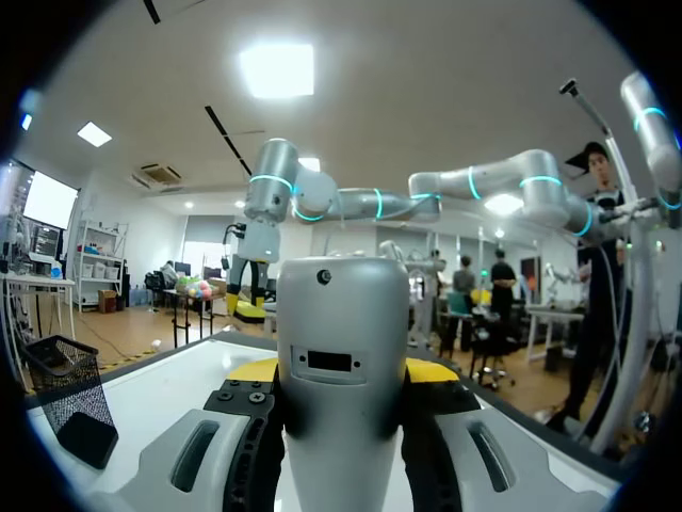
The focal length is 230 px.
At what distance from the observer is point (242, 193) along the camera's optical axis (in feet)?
12.840

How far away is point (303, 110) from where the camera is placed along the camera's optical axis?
1.926m

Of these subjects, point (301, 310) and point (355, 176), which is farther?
point (355, 176)

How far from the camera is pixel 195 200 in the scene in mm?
3957

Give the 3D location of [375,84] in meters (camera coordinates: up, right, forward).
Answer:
(1.602, 0.260, 1.538)

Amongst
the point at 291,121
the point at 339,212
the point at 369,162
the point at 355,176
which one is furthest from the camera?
the point at 355,176

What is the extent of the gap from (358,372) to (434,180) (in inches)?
26.70

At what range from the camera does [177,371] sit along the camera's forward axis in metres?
0.285

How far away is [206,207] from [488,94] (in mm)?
5466

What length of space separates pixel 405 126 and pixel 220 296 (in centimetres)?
270.7

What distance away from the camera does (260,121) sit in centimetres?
204.1

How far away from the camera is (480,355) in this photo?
1820 millimetres

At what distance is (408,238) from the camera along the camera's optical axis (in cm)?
492.2

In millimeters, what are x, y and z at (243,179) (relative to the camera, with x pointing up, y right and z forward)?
(1482, -1809, 3480)

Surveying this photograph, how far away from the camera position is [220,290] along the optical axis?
221.3cm

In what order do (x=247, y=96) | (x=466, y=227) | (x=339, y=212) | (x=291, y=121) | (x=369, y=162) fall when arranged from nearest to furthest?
(x=339, y=212) → (x=247, y=96) → (x=291, y=121) → (x=369, y=162) → (x=466, y=227)

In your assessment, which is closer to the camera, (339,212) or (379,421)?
(379,421)

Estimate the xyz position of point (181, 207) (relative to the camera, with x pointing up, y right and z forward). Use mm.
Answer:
(1340, -3894, 4178)

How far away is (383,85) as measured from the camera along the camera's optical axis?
1.539 meters

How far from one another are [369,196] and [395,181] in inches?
122.54

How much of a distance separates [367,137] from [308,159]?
0.963m

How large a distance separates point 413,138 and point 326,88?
3.898 feet

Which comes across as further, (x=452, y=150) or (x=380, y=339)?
(x=452, y=150)
